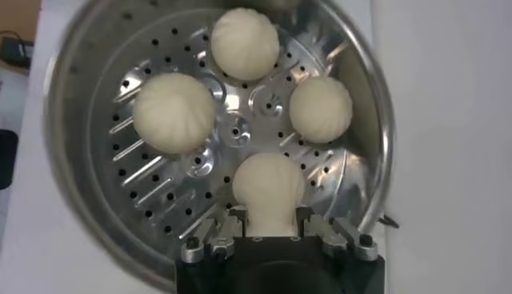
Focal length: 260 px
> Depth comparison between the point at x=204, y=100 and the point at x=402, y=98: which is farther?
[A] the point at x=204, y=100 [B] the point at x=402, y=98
B
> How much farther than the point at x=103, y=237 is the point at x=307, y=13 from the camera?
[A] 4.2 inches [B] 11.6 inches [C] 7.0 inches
A
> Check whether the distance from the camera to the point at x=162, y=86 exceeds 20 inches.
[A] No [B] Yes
A
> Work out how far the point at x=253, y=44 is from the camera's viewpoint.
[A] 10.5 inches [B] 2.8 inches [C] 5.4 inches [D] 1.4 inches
A
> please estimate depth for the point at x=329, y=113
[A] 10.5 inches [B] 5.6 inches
A
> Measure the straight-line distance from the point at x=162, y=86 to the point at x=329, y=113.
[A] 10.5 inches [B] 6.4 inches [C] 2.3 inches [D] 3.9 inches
B
